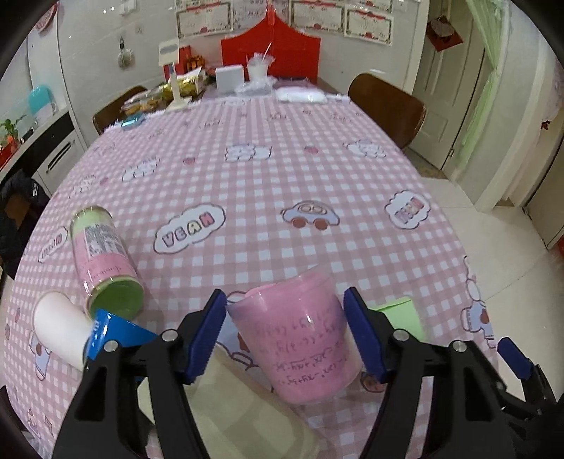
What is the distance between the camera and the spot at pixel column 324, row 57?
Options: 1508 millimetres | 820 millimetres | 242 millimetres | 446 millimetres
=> 820 millimetres
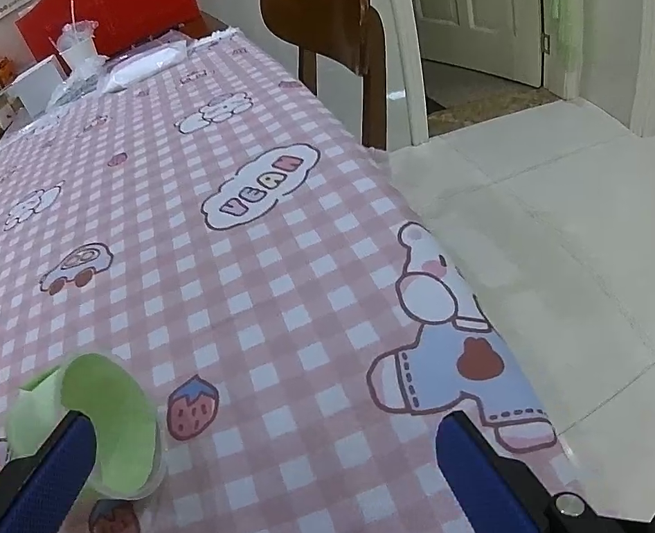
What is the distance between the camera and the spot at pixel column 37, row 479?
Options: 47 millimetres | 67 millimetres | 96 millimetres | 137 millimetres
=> 67 millimetres
